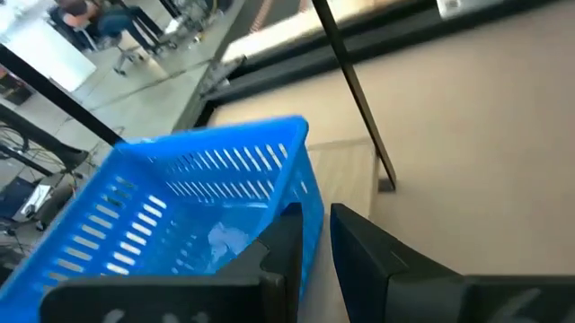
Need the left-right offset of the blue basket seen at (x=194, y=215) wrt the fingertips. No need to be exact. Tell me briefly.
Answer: It's 0.08 meters left.
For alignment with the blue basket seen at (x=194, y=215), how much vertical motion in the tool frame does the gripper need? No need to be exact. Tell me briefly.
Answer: Shift 0.06 meters down to line up.
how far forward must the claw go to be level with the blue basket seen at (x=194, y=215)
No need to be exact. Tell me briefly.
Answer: 0.10 meters ahead.
